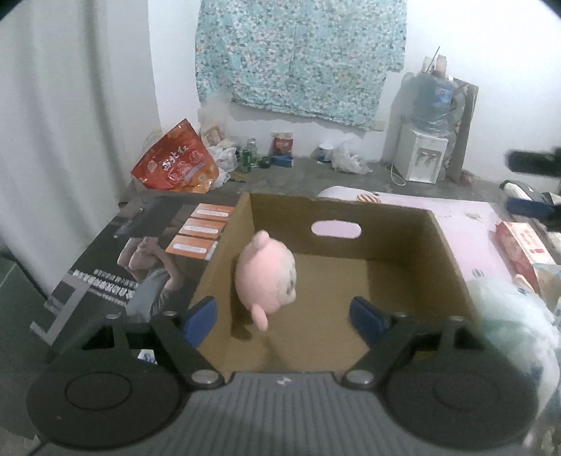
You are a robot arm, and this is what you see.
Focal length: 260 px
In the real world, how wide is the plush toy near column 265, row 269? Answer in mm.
Maybe 80 millimeters.
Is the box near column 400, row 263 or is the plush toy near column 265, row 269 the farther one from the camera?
Farther: the box
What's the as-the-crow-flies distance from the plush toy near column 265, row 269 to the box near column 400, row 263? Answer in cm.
23.5 centimeters or so.
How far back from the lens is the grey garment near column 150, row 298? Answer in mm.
411 millimeters, roughly.
